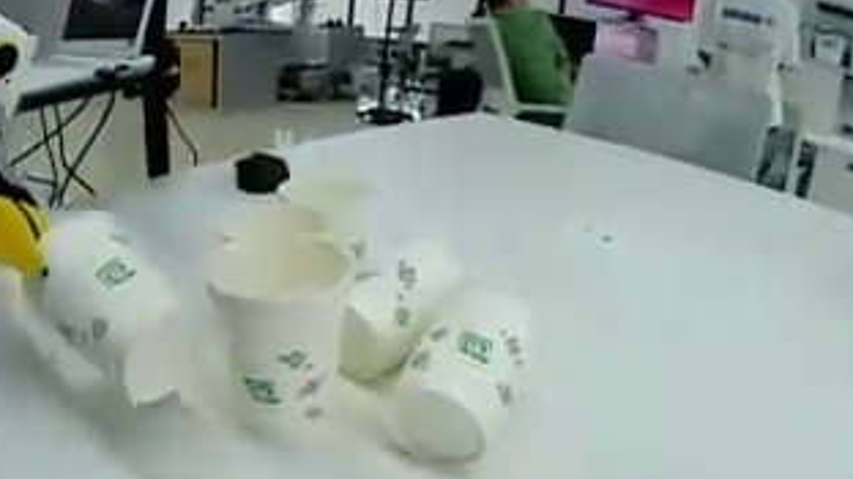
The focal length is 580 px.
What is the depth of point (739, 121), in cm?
107.9
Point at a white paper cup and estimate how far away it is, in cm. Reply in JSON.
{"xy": [274, 340], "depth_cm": 25.5}
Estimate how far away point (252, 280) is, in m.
0.29
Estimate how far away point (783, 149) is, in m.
2.31
